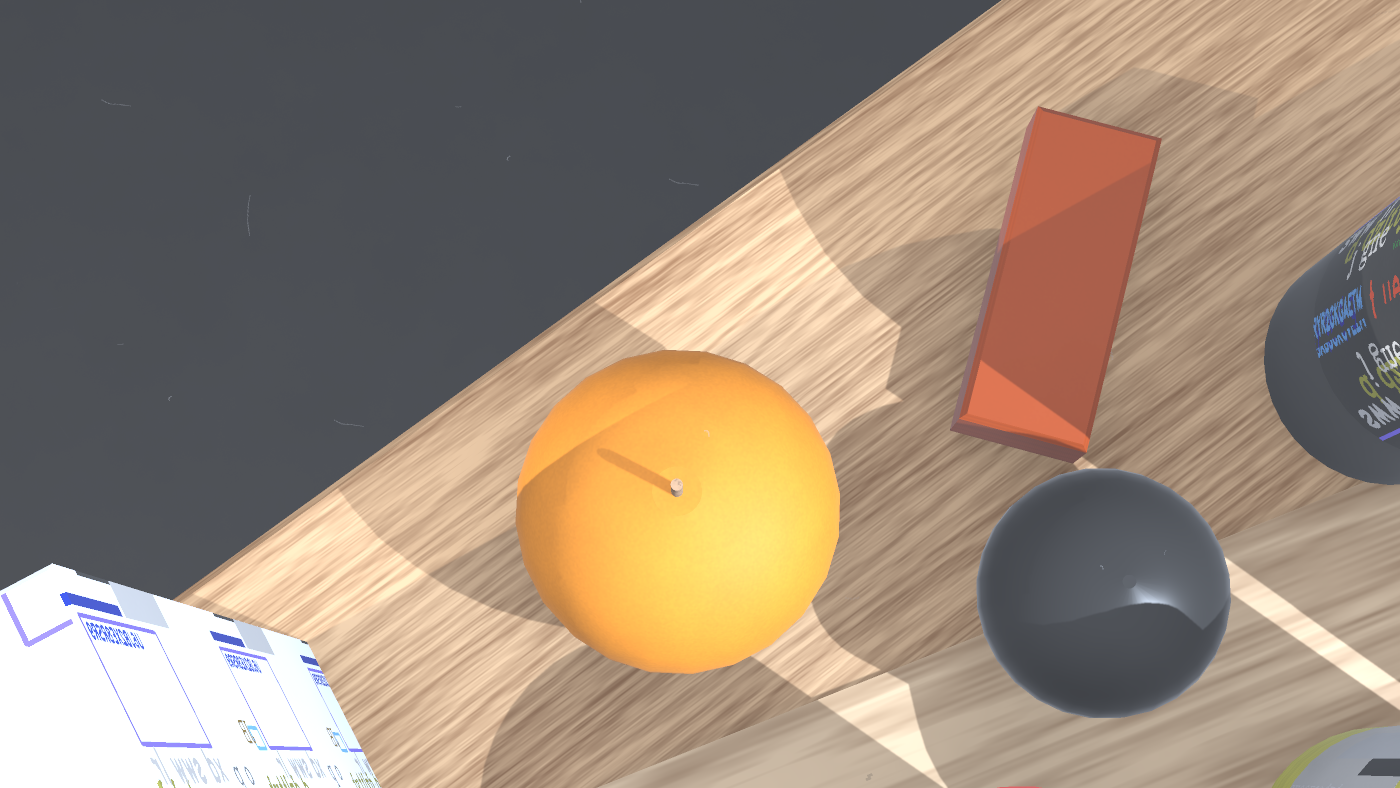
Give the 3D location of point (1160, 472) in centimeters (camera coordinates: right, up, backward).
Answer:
(11.3, -1.9, -48.5)

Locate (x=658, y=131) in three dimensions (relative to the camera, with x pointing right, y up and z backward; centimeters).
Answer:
(-2.7, 17.4, -130.3)

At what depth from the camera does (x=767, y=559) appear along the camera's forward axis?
41.9cm

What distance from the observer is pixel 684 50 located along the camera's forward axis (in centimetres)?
131.4

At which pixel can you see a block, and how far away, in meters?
[1056, 285], 0.473 meters

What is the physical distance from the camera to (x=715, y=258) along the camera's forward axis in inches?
19.46

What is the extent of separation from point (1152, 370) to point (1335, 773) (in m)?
0.110

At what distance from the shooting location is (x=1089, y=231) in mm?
475

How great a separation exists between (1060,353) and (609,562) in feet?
0.413

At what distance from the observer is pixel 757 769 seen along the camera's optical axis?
47.0 cm

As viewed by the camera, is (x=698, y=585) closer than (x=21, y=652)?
No

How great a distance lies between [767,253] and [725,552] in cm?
10.5

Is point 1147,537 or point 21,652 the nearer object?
point 21,652

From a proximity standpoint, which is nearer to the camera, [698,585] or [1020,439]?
[698,585]

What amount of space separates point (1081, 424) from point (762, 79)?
2.861 ft

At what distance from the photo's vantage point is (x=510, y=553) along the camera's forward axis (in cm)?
48.0

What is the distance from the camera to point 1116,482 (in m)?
0.437

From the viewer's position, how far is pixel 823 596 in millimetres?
479
